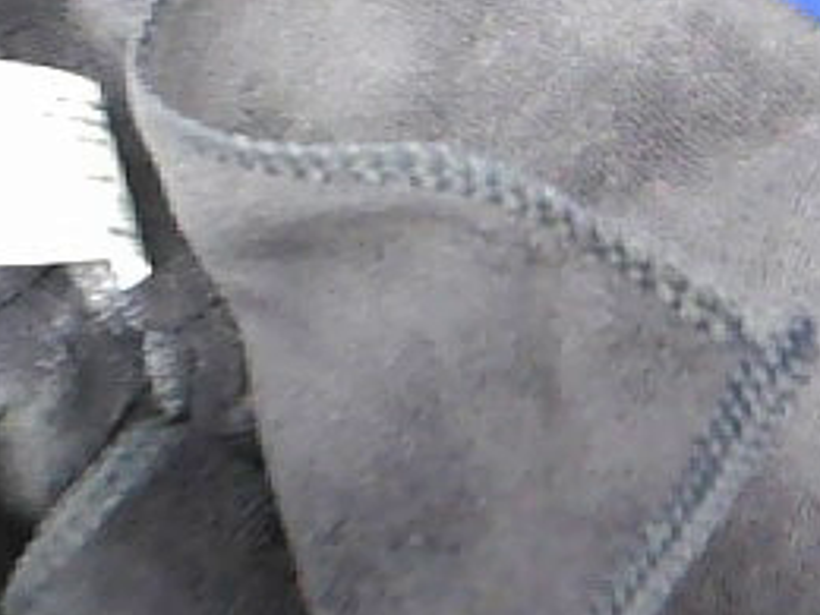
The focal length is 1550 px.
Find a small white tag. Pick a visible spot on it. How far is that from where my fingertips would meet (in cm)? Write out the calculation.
Where the fingertips would meet: at (428, 532), depth ≈ 12.1 cm
Small white tag: at (39, 159), depth ≈ 20.1 cm
Ahead = object depth − fingertip depth = 20.1 − 12.1 = 8.0 cm
Right of the fingertips ≈ -5.0 cm
Down from the fingertips ≈ -2.7 cm
Straight-line distance = √(ahead² + right² + down²) = √(8.0² + (-5.0)² + (-2.7)²) = 9.8 cm
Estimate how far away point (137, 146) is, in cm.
21.9
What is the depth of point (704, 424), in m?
0.148
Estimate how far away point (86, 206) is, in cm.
20.4
